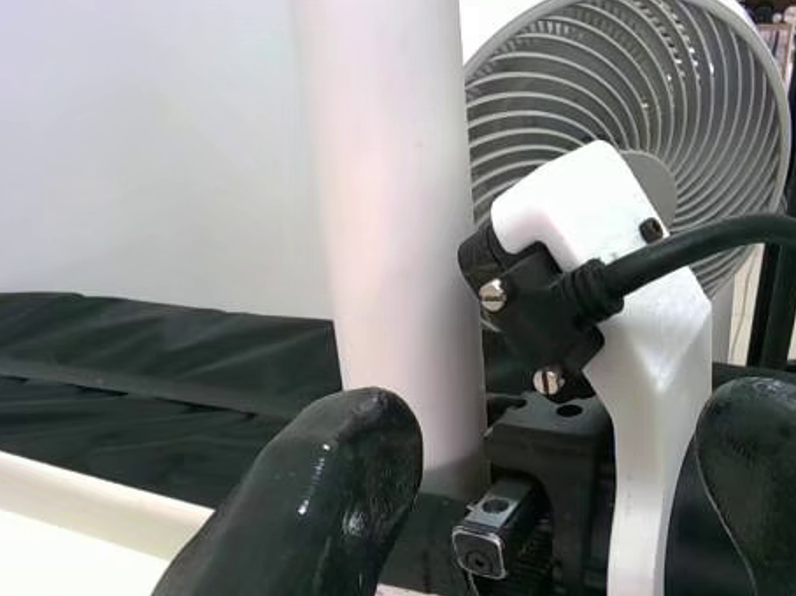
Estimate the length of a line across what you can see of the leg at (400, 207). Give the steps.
Real size: about 3.5 cm
Endpoints: (321, 212), (468, 203)
Size in pixels = sqrt((468 - 321)^2 + (212 - 203)^2) = 147 px
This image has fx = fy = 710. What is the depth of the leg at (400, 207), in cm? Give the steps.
Depth = focal length * real size / size in pixels = 710 * 3.5 / 147 = 16.9 cm
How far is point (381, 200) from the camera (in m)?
0.160
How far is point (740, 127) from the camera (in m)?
0.446
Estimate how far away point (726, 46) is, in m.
0.409
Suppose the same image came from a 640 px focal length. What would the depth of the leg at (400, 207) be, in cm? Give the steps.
Depth = focal length * real size / size in pixels = 640 * 3.5 / 147 = 15.2 cm
